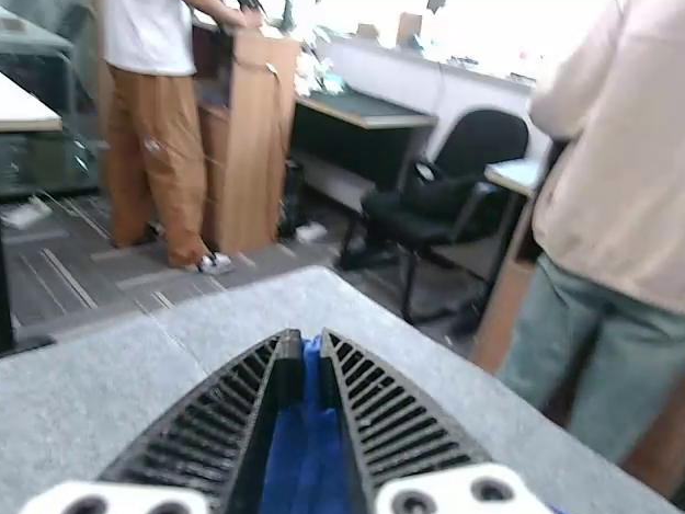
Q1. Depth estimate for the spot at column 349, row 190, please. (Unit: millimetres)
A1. Looks like 2741 mm.

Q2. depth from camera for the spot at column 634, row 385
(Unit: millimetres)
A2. The depth is 982 mm.

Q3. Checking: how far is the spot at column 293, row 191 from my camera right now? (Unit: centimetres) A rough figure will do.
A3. Looks like 250 cm.

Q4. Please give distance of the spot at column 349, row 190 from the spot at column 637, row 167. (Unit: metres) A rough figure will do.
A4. It's about 1.92 m.

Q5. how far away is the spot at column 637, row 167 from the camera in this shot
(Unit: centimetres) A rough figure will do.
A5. Looks like 89 cm.

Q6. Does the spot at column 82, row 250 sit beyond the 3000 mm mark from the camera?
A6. nope

